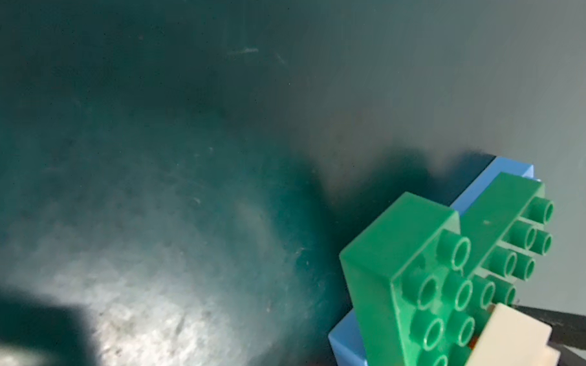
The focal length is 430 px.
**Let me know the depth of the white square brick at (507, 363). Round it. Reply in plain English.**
I'd estimate 0.14m.

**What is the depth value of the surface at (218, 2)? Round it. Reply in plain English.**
0.10m.

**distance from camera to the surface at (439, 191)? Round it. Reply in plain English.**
I'd estimate 0.18m.

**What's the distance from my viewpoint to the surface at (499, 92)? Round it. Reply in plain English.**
Estimated at 0.19m.

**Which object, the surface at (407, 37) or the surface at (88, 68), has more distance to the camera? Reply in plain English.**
The surface at (407, 37) sits farther back.

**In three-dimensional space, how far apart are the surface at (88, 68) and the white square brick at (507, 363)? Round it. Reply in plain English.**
Best guess: 0.14m.

